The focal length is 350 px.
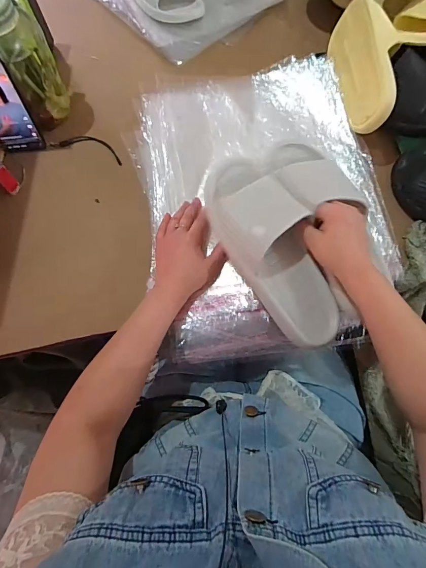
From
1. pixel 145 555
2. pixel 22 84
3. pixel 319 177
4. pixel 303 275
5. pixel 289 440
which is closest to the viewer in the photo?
pixel 145 555

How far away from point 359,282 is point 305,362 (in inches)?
8.11

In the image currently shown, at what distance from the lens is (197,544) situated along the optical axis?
25.2cm

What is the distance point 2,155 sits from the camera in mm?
606

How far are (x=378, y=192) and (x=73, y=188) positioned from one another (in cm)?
48.7

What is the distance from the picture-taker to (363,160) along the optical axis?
56.1cm

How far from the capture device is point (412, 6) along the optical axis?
591 mm

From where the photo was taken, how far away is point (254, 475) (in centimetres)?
29.9

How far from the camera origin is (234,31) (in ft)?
2.327

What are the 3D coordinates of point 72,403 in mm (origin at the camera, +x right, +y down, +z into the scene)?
(-168, 143, 413)

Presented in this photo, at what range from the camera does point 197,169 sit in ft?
1.890

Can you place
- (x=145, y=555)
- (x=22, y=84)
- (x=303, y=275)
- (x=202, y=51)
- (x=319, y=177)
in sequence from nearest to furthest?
(x=145, y=555) < (x=303, y=275) < (x=319, y=177) < (x=22, y=84) < (x=202, y=51)

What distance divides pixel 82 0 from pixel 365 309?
849mm

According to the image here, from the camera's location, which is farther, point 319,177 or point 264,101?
point 264,101

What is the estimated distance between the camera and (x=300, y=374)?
1.862ft

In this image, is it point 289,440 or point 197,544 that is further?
point 289,440

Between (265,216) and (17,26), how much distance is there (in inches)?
18.18

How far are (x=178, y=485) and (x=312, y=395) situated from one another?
312 mm

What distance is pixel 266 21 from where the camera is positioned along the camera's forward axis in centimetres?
72.2

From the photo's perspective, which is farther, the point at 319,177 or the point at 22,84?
the point at 22,84

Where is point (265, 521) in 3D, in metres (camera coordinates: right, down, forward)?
(0.040, 0.182, 0.265)

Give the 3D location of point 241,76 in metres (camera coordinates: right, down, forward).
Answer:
(0.054, -0.400, 0.667)

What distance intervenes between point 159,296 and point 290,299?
179mm
